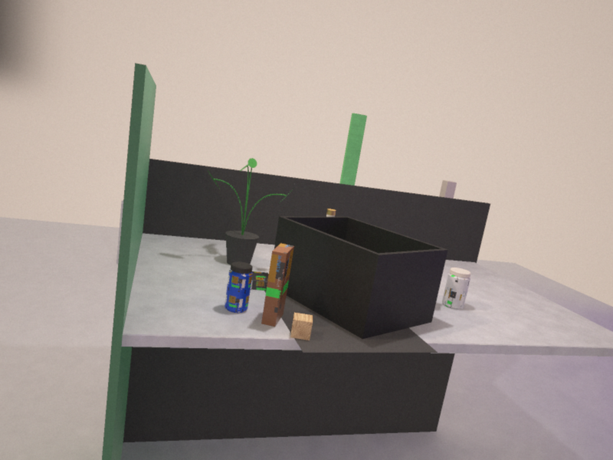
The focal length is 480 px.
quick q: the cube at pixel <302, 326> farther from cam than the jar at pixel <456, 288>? no
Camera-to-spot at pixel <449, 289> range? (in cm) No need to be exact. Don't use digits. one hundred fifty-six centimetres
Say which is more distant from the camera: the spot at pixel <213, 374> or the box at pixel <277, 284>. the spot at pixel <213, 374>
